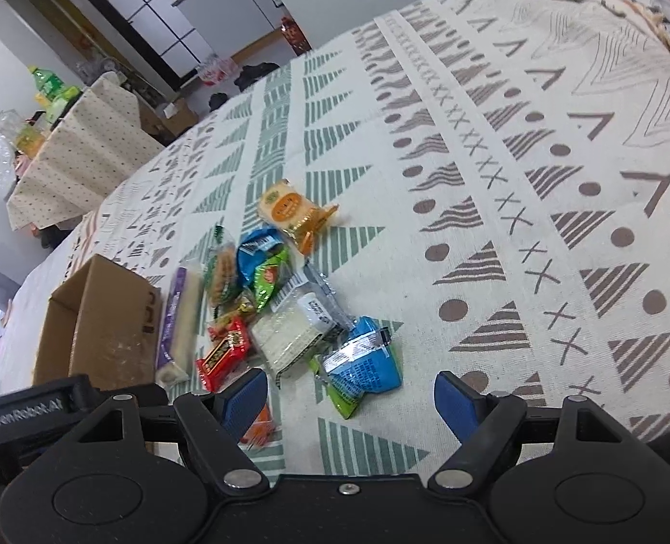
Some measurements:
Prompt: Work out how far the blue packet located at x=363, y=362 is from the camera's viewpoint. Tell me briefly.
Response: About 20.5 cm from the camera.

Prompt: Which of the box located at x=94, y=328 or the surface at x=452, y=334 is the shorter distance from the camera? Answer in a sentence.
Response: That's the surface at x=452, y=334.

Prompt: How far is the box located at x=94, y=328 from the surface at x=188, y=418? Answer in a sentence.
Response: That's roughly 27.5 cm.

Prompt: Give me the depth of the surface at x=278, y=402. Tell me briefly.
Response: Around 24.4 cm.

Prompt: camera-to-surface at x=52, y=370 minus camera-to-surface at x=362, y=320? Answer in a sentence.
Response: That's about 10.9 cm.

